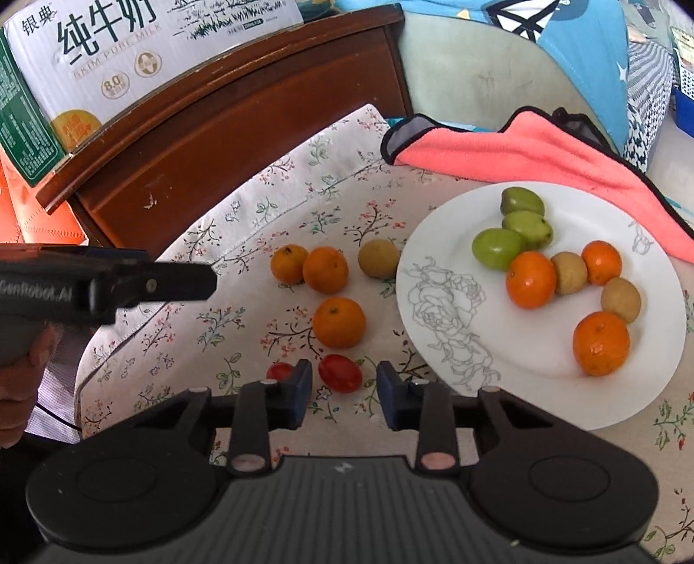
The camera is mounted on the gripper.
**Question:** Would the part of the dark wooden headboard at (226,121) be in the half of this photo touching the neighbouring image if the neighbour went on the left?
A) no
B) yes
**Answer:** B

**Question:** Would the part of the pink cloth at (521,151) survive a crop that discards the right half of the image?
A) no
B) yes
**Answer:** A

